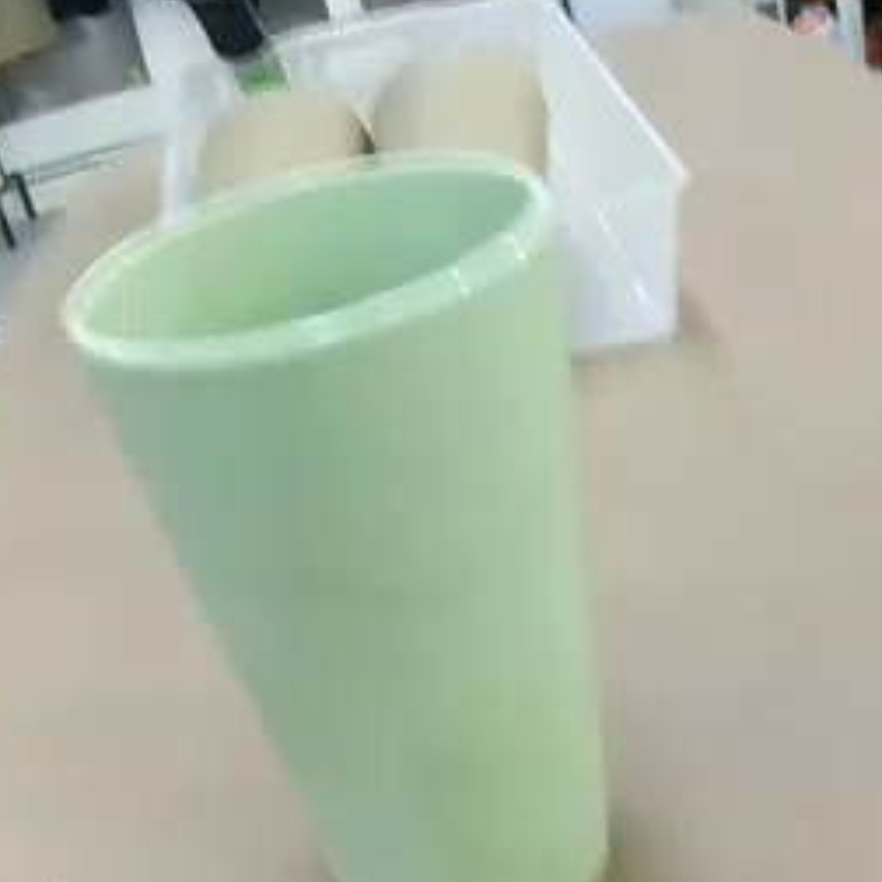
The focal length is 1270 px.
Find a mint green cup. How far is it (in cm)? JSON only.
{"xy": [362, 551], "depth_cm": 20.4}
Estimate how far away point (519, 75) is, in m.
0.555
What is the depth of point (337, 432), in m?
0.190
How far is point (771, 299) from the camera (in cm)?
52.8
